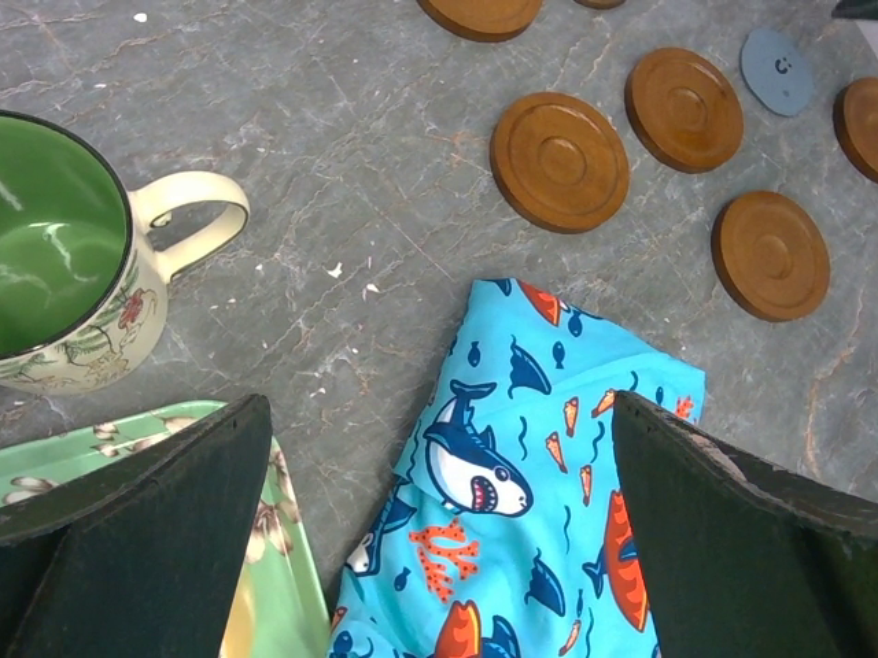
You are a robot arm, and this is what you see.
Question: To find the green-lined mug at (14, 274) in a copy of this photo flipped top-to-bottom, should you look on the left or right?
Answer: left

Question: If I poke the ringed brown wooden coaster at (685, 110) on its right side, will it slide toward the centre of the photo?
Answer: yes

Question: If each half of the frame held a separate inventory, which half's inventory, right or left, would be missing the green-lined mug at (14, 274)?
Answer: right

